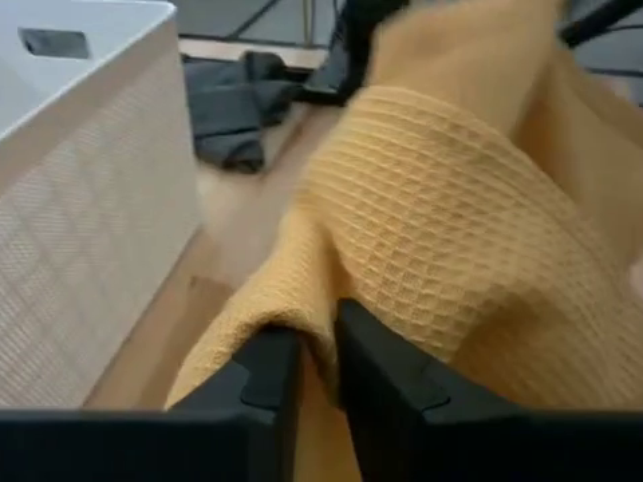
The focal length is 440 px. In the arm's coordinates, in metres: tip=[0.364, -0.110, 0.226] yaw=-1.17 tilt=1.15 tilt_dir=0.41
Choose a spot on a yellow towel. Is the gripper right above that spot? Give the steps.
Yellow towel: at (490, 185)
Spot straight below the gripper: (318, 320)
Error right in the image ≈ 0.043 m
Error up in the image ≈ 0.021 m
Image right, in the arm's axes = (cos(yaw), sin(yaw)) = (cos(-1.17), sin(-1.17)) = (0.390, -0.921)
Image up, in the arm's axes = (-sin(yaw), cos(yaw)) = (0.921, 0.390)
Move = error right · image right + error up · image up = 0.043 · (0.390, -0.921) + 0.021 · (0.921, 0.390) = (0.036, -0.031) m
New position = tip + move = (0.364, -0.110) + (0.036, -0.031) = (0.400, -0.141) m
Distance to move = √(0.036² + (-0.031)²) = 0.048 m
Lined up (within 0.02 m)? 0.048 ≥ 0.02, so no
